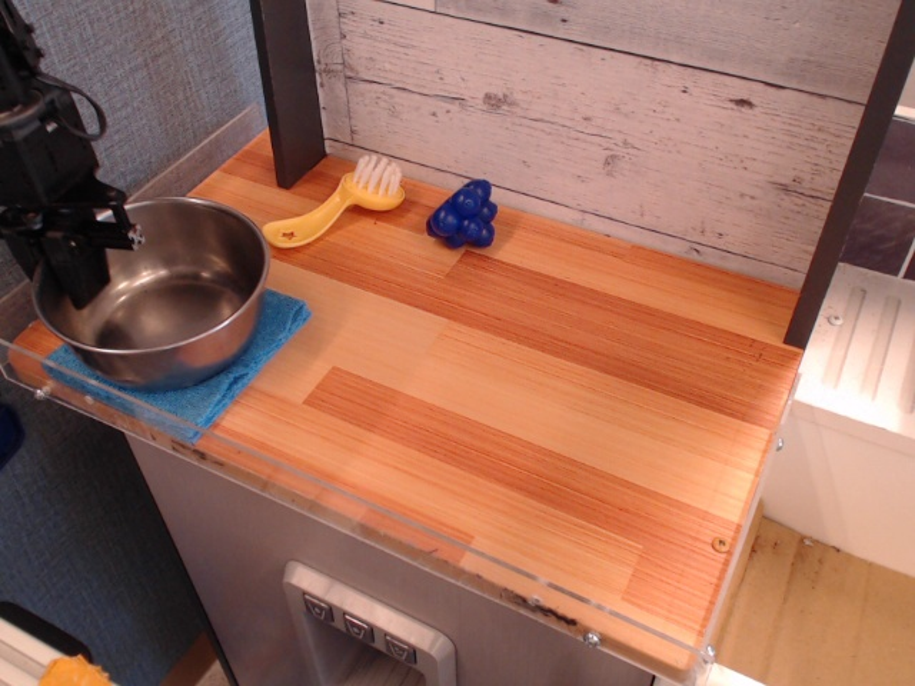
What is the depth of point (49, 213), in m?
0.460
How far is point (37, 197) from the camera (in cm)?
42.5
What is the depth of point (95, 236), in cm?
44.0
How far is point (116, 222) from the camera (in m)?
0.432
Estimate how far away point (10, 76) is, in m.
0.395
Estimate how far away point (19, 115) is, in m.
0.400
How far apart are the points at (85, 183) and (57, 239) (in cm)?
3.1
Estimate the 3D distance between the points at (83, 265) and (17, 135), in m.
0.072
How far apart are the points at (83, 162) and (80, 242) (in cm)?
4.2
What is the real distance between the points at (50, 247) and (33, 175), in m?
0.040
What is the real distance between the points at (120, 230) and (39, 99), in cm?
7.0
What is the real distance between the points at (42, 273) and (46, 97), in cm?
9.3
